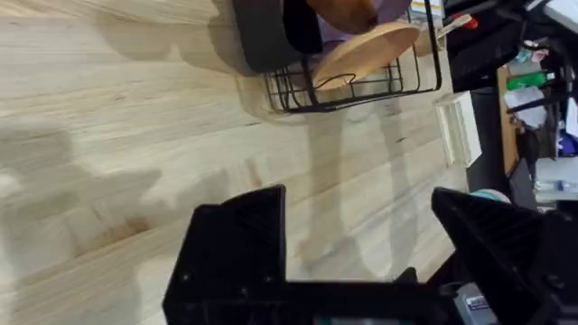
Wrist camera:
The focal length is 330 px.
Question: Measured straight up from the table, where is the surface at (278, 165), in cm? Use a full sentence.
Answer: Relative to the table, the height of the surface at (278, 165) is 0.0 centimetres.

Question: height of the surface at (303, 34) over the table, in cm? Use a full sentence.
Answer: Relative to the table, the height of the surface at (303, 34) is 11.1 centimetres.

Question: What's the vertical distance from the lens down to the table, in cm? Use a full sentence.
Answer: The camera is 38.1 centimetres above the table.

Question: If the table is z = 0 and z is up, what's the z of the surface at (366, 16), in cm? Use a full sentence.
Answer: The surface at (366, 16) is 23.3 centimetres above the table.

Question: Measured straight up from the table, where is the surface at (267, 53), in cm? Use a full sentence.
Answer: The surface at (267, 53) is 8.4 centimetres above the table.

